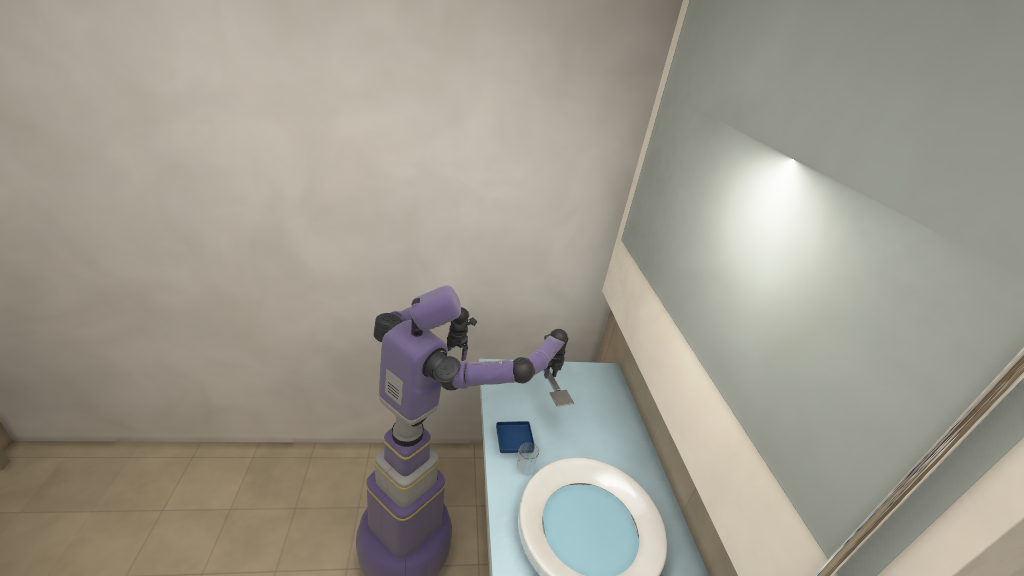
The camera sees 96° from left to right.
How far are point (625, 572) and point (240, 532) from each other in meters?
1.835

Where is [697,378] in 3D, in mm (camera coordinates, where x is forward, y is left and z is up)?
(1139, -454, -222)

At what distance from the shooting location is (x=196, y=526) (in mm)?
2185

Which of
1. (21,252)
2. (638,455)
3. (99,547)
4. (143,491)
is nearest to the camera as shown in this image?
(638,455)

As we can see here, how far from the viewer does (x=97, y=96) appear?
161.4cm

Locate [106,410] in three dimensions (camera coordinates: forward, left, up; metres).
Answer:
(2.374, 2.069, -0.625)

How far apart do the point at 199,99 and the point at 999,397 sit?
214.6cm

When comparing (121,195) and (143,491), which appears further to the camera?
(143,491)

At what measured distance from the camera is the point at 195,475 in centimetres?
239.5

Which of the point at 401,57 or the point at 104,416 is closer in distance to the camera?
the point at 401,57

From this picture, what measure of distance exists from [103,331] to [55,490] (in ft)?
2.799

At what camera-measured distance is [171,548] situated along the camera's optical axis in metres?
2.092

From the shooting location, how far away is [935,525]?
58.8 centimetres

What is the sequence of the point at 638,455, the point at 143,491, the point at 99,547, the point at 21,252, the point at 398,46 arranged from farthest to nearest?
1. the point at 143,491
2. the point at 99,547
3. the point at 21,252
4. the point at 638,455
5. the point at 398,46

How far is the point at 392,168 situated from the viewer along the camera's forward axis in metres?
1.850

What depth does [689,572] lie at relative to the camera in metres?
1.409

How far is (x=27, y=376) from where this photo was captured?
2.214 metres

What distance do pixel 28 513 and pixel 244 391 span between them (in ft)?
3.330

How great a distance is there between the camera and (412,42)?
5.315 feet

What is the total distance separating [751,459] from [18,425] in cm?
334.1

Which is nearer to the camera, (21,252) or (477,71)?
(477,71)

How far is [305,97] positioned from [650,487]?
1863 millimetres

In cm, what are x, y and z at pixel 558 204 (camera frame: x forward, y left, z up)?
(200.5, -20.0, 36.0)
